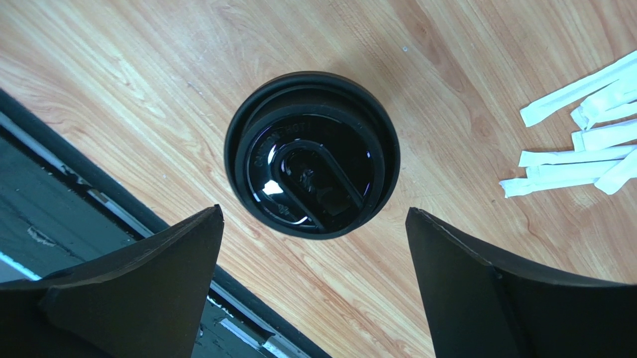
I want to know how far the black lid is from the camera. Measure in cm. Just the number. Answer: 14.4
